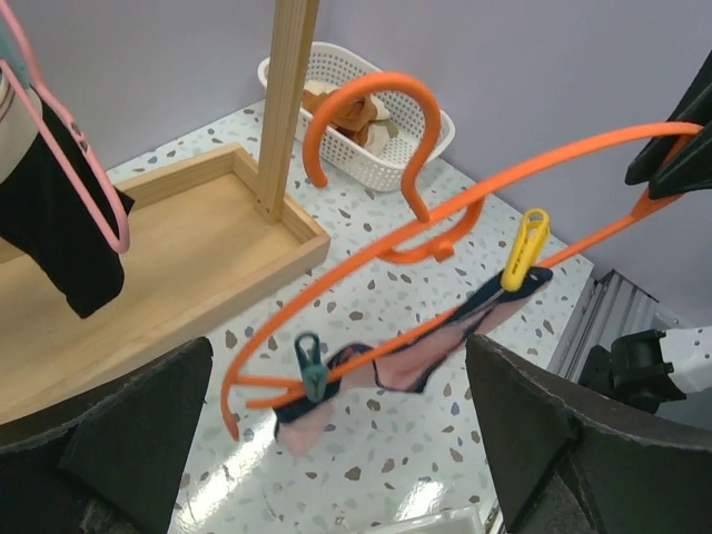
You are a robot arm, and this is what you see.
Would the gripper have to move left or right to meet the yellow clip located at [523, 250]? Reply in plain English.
Pretty sure it's right.
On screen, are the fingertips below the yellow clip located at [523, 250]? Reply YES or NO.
YES.
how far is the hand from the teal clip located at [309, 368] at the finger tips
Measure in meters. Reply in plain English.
0.15 m.
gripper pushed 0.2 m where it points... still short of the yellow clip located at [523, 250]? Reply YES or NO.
NO
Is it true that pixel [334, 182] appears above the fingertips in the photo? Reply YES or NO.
YES.
